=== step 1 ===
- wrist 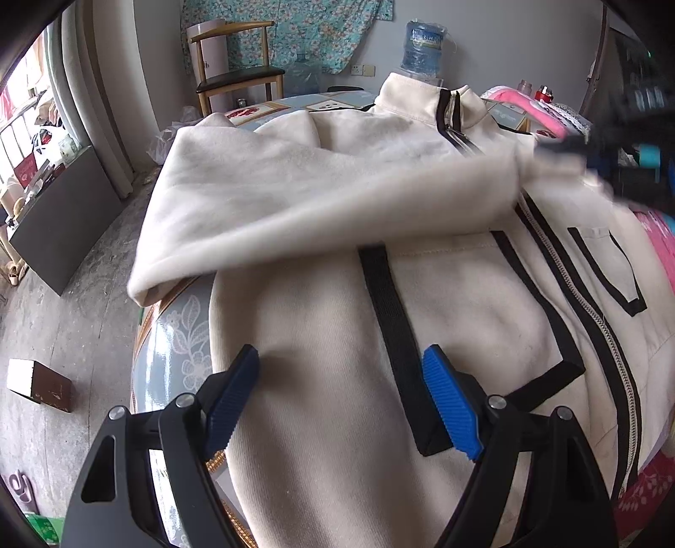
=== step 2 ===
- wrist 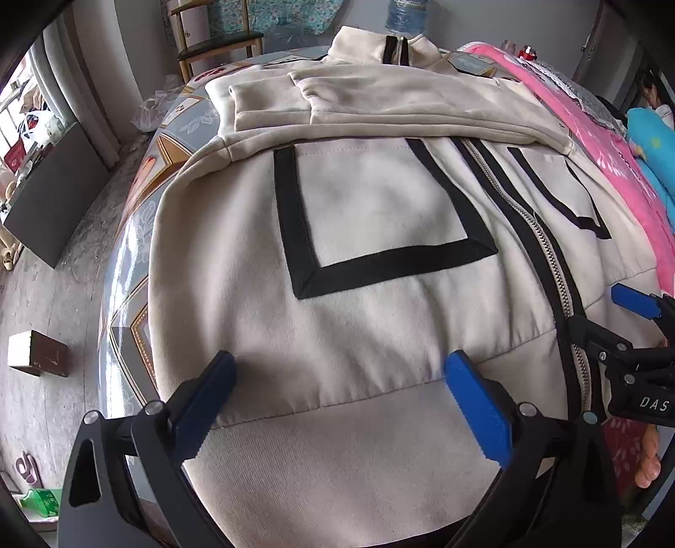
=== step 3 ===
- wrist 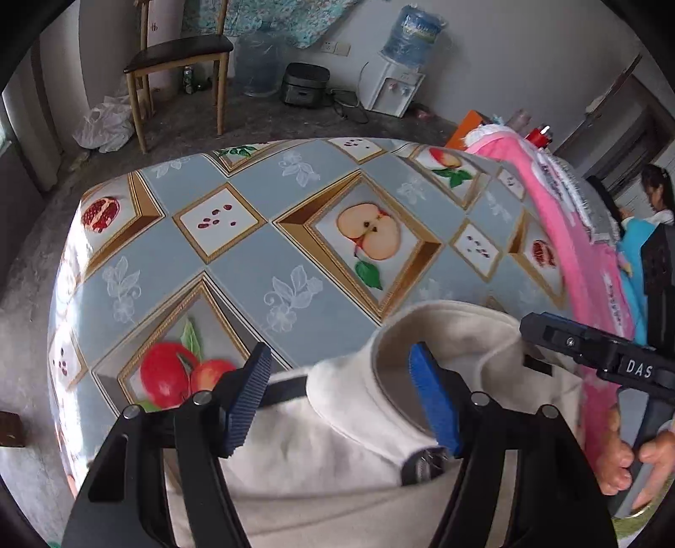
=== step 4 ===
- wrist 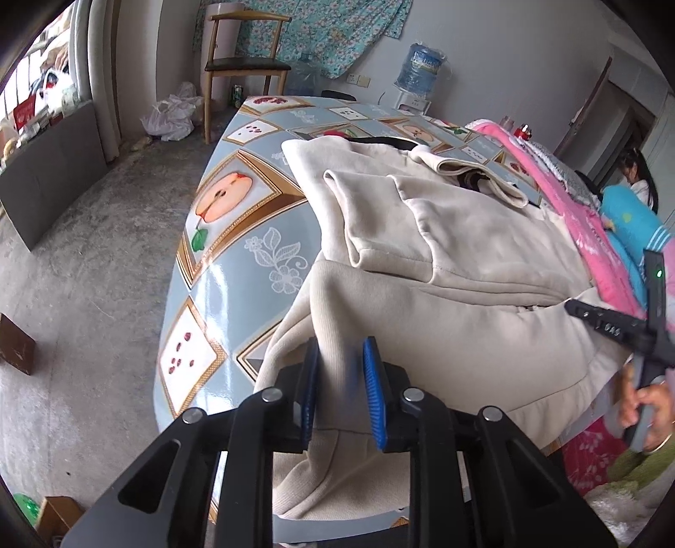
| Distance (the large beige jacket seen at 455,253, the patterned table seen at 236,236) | 7.0 inches. |
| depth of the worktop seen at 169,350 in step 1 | 4.8 inches. |
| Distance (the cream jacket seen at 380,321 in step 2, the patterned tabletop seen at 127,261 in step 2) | 6.7 inches. |
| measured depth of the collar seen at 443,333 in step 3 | 7.5 inches. |
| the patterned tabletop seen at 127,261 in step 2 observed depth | 5.4 inches. |
